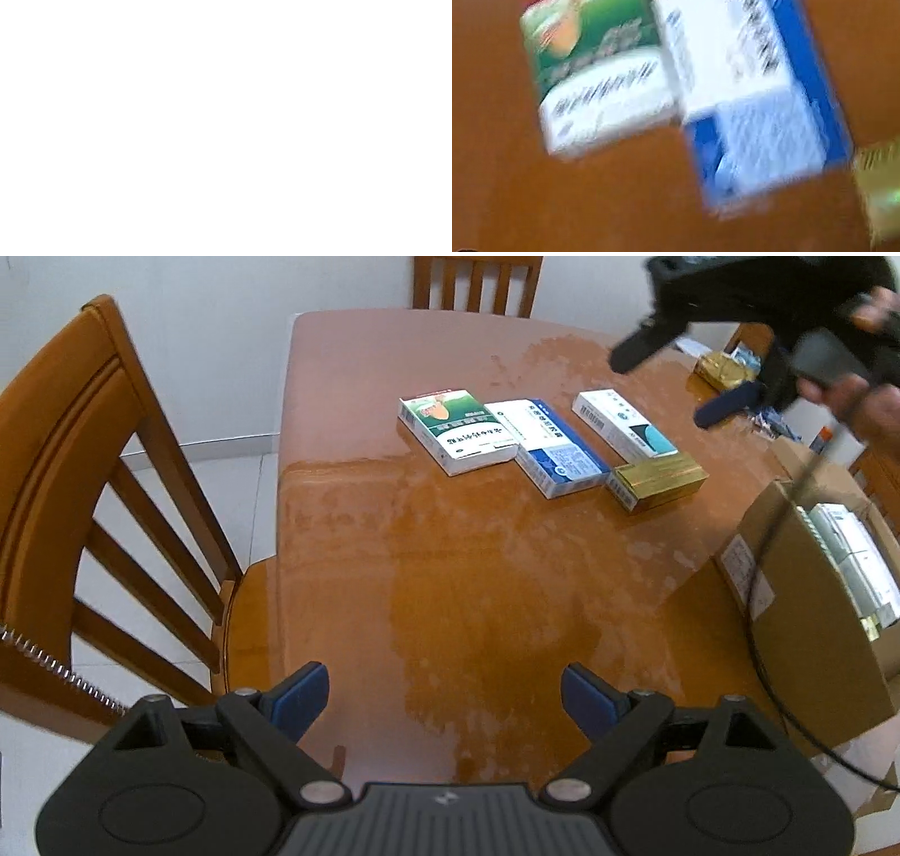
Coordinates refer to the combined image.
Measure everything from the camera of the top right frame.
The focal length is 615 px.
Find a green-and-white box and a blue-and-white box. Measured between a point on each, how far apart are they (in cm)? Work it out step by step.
Green-and-white box: at (599, 54), depth ~ 29.4 cm
Blue-and-white box: at (749, 77), depth ~ 27.2 cm
Gap in the image plane ~ 7.1 cm
Depth gap = 29.4 - 27.2 = 2.2 cm
Distance = sqrt(gap in the image plane**2 + depth gap**2) = sqrt(7.1**2 + 2.2**2) = 7.4 cm
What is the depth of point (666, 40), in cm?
28.7
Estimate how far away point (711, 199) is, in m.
0.261
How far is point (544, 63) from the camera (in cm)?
30.0
